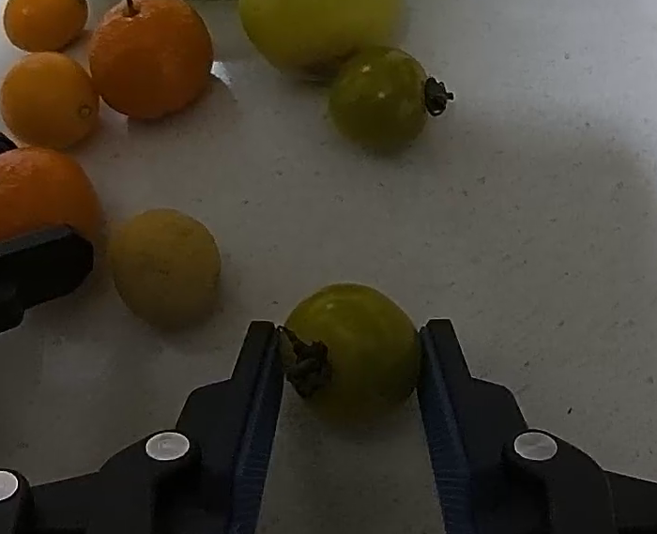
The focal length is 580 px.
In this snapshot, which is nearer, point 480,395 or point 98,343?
point 480,395

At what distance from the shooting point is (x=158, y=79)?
0.159 metres

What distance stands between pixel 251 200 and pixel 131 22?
65 mm

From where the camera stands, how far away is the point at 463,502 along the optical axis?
0.252ft

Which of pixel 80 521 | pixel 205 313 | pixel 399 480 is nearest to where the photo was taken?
pixel 80 521

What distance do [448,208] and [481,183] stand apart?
1.2 cm

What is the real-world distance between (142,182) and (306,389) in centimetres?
9.3

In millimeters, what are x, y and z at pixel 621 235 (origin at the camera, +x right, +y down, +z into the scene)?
(77, -6, 139)

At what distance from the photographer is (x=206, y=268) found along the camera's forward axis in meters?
0.135

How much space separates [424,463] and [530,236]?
6.4 centimetres

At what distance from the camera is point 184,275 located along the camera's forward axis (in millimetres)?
132

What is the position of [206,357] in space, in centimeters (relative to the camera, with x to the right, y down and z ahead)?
(-3.0, 2.3, 14.2)

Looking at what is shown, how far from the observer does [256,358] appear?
0.347 ft

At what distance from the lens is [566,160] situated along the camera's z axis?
0.496 ft

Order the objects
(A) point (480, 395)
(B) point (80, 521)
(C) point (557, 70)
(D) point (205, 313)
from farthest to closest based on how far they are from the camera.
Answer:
(C) point (557, 70) → (D) point (205, 313) → (A) point (480, 395) → (B) point (80, 521)

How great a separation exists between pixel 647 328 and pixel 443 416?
70 millimetres

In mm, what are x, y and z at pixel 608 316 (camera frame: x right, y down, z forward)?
(69, 14, 131)

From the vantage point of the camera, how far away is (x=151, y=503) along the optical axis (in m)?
0.070

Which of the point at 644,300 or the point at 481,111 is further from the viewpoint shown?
the point at 481,111

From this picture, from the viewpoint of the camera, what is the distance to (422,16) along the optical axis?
0.603ft

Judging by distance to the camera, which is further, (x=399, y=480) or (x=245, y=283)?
(x=245, y=283)

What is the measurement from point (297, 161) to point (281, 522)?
9.8 centimetres

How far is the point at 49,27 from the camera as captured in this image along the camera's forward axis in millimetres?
189
